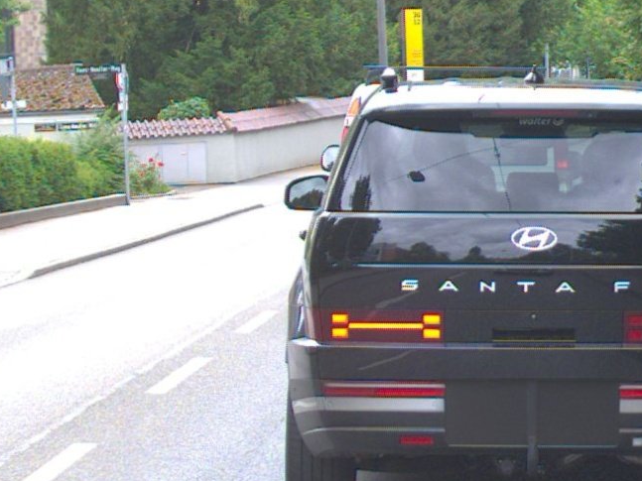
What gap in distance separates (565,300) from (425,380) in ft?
1.89

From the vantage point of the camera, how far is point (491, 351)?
12.0 meters

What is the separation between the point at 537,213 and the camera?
1196 cm

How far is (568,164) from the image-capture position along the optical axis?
476 inches

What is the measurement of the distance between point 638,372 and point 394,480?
133 centimetres

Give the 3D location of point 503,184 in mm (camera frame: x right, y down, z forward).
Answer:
(751, -227, 14004)

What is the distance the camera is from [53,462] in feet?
50.6

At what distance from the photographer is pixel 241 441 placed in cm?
1656

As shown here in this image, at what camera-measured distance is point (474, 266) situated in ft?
39.5

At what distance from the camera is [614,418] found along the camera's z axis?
1207 centimetres

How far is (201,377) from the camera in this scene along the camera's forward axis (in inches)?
806

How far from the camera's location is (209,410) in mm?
18373

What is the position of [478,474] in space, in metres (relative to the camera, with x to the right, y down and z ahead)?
(0.60, 0.88, 12.85)

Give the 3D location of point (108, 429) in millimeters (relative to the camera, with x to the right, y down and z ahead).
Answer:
(-1059, 941, 17074)
